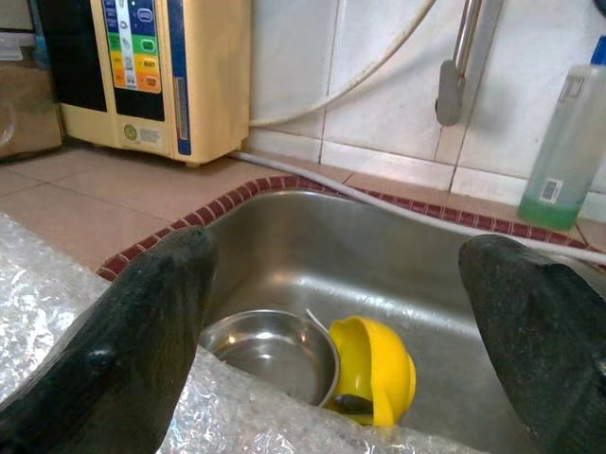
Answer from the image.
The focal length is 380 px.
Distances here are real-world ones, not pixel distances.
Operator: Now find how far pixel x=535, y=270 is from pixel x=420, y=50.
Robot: Looks like 45.7 cm.
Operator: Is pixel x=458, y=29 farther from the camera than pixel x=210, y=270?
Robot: yes
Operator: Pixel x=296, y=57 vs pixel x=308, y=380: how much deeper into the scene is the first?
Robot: Around 13.6 cm, I think.
